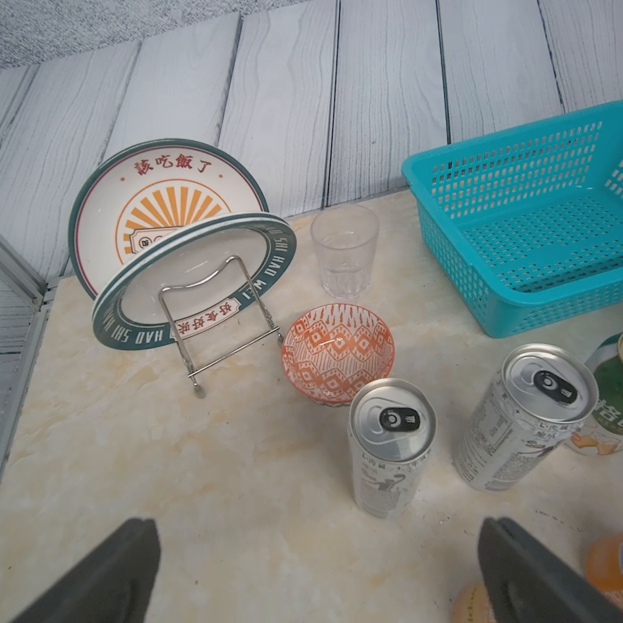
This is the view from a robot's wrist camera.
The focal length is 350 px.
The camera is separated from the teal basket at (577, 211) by 507mm.
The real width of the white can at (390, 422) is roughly 47mm.
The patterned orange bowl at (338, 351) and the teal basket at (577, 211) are 415mm apart.
